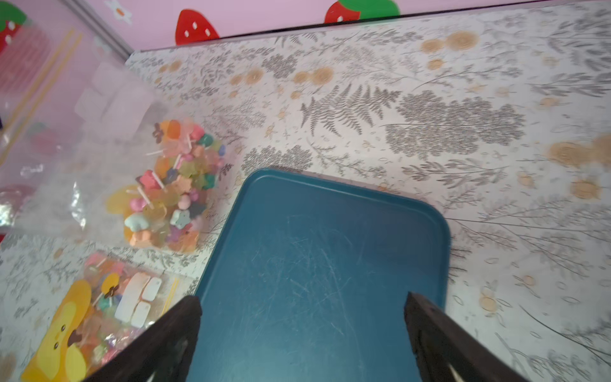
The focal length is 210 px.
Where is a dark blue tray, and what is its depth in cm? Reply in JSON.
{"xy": [325, 250], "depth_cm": 25.7}
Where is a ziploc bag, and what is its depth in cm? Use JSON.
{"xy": [113, 303], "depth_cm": 30.3}
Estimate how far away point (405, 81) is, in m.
0.329
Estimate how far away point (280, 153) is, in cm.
34.4
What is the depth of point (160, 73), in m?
0.556
